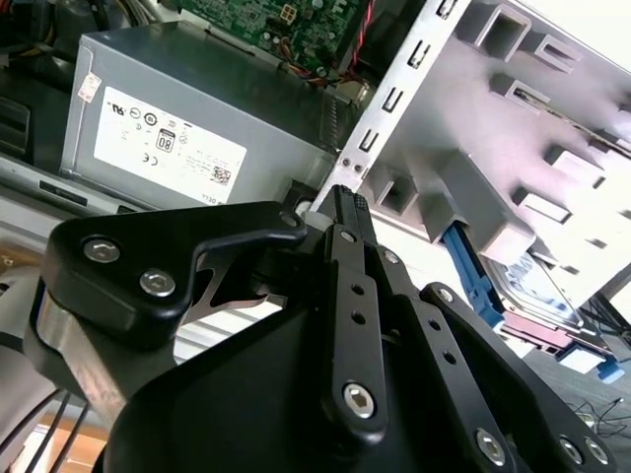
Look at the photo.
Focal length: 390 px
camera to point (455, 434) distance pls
Estimated at 6.5 centimetres.
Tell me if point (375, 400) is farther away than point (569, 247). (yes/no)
no
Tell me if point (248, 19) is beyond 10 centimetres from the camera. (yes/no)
yes
